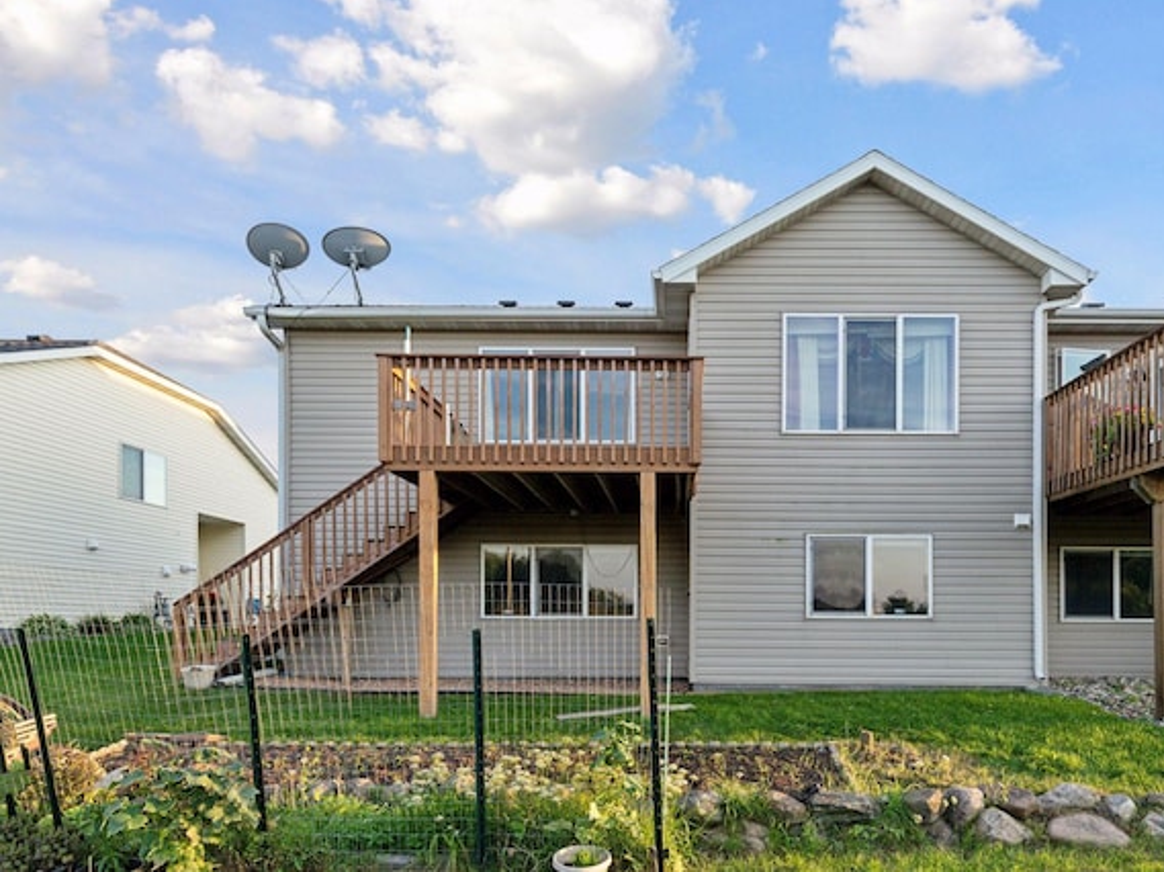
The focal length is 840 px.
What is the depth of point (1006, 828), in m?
5.02
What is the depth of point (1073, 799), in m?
5.28
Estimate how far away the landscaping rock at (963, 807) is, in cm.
512.1
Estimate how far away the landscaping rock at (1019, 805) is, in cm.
523.0
